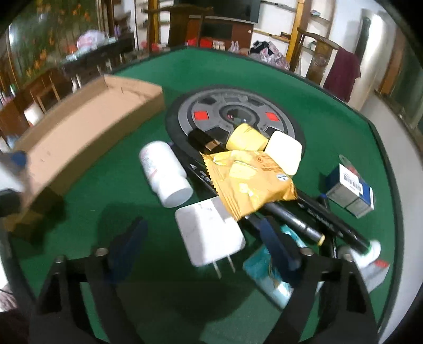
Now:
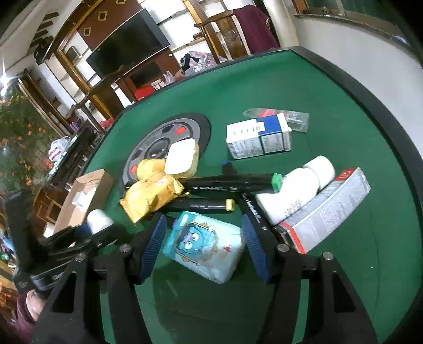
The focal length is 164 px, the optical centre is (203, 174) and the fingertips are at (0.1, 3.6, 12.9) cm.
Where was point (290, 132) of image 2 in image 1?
[370, 208]
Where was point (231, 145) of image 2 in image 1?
[338, 185]
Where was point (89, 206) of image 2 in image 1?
[120, 120]
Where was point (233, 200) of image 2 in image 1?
[324, 238]
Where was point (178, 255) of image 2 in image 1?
[270, 280]
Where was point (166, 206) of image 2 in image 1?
[266, 204]
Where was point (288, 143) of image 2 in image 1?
[361, 214]
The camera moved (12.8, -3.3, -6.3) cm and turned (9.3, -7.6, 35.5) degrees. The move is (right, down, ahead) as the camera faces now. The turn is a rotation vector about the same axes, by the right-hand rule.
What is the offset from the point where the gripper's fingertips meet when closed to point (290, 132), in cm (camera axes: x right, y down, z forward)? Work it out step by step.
Same point in image 1: (370, 208)
Lens distortion: too large to triangulate
Depth ≈ 16.2 cm
Right of the camera ≈ 9.8 cm
Down from the camera ≈ -4.7 cm
From the fingertips = (right, down, depth) − fingertips = (9.8, -4.7, 16.2) − (0.1, 3.6, 12.9) = (9.7, -8.3, 3.3) cm
If I closed now, would that point be between the fingertips? no
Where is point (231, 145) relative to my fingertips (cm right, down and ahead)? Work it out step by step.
Same point in image 1: (338, 185)
Lens distortion: too large to triangulate
Depth ≈ 18.8 cm
Right of the camera = (x − centre x) × depth / focal length = (231 − 203) × 18.8 / 164 = 3.2 cm
Down from the camera = (y − centre y) × depth / focal length = (145 − 174) × 18.8 / 164 = -3.3 cm
From the fingertips = (right, down, depth) − fingertips = (3.2, -3.3, 18.8) − (0.1, 3.6, 12.9) = (3.1, -6.9, 5.9) cm
If I closed now, would that point be between the fingertips? no
